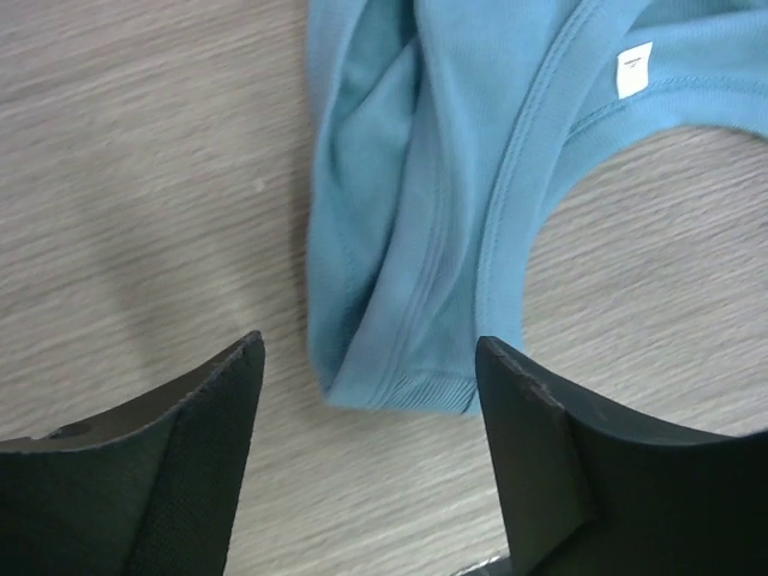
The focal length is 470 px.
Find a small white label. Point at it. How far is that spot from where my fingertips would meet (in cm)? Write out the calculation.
Where the fingertips would meet: at (374, 348), depth ≈ 14.9 cm
Small white label: at (633, 60), depth ≈ 16.4 cm
Forward = object depth - fingertip depth = 16.4 - 14.9 = 1.5 cm
Right of the fingertips ≈ 9.1 cm
Down from the fingertips ≈ -9.9 cm
Total distance = √(forward² + right² + down²) = √(1.5² + 9.1² + (-9.9)²) = 13.5 cm
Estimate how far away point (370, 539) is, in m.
0.187
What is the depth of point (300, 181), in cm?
17.0
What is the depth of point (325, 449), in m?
0.181
